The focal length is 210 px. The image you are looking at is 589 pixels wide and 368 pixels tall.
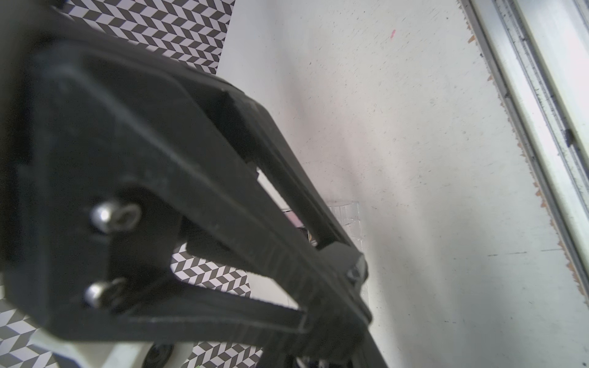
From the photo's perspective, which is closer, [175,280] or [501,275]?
[175,280]

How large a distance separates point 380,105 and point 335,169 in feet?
0.32

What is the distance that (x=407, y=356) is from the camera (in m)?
0.26

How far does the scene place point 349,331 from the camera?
0.189ft

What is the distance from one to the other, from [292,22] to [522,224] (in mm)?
374

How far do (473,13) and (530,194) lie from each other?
0.452 feet

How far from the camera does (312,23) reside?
0.29m

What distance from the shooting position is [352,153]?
0.27 m

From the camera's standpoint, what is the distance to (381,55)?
0.22 m

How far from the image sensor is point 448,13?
174 millimetres

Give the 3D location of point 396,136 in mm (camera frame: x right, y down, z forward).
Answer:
(91, -62, 223)

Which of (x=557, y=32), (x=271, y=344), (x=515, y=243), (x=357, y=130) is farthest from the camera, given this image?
(x=357, y=130)

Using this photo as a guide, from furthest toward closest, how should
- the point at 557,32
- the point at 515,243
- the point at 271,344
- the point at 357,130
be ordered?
the point at 357,130
the point at 515,243
the point at 557,32
the point at 271,344

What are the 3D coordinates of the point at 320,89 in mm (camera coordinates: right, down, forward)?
(12, -146, 297)

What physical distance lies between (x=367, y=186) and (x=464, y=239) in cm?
11.0

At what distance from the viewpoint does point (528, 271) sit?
15.9cm

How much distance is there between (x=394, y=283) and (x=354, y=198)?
10.9cm

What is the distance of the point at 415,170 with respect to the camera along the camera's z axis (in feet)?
0.70

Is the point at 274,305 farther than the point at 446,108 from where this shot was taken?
No

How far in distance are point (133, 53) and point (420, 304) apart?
28.3 centimetres

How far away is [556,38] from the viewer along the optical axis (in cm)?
13.4

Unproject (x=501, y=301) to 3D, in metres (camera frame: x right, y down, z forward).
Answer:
(0.160, 0.083, 0.175)

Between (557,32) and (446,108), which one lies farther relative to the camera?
(446,108)
